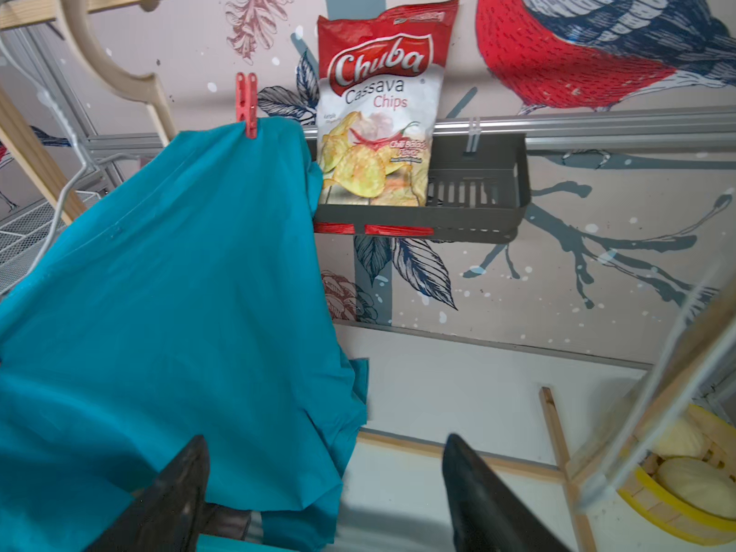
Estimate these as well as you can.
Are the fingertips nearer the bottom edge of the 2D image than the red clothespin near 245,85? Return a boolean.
True.
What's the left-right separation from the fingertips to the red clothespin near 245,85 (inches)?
Left: 3.2 in.
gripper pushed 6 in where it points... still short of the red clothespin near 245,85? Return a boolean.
True
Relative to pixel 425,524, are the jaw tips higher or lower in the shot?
Higher.
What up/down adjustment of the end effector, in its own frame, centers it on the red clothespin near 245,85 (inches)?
Up: 4.2 in.
